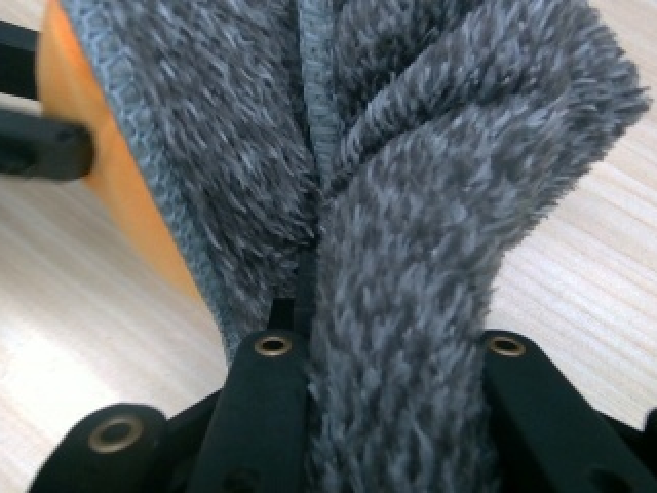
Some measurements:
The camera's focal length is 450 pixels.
Question: Which has more distance from the camera: pixel <292, 282> or pixel <610, 251>? Answer in a sentence.
Answer: Of the two, pixel <610, 251> and pixel <292, 282>, the farther is pixel <610, 251>.

Question: Relative to the camera, is pixel <596, 313> farther off than pixel <444, 374>?
Answer: yes

Question: Please identify which of pixel <13, 286> and pixel <395, 220> is nearest the camera. Answer in a sentence.
Answer: Between pixel <395, 220> and pixel <13, 286>, the nearer to the camera turns out to be pixel <395, 220>.

Question: How much distance separates the camera from pixel <31, 144>? Answer in a sentence.
Answer: Relative to the camera, pixel <31, 144> sits at a depth of 11.7 cm.

